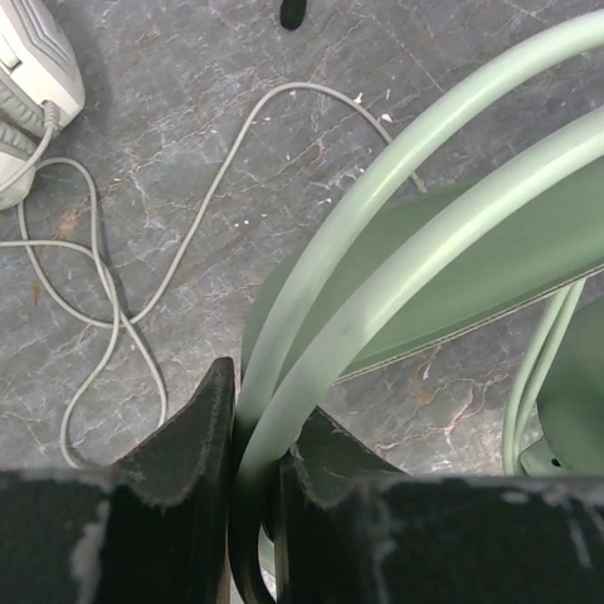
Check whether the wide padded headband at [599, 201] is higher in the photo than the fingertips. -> Yes
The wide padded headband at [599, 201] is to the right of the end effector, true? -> Yes
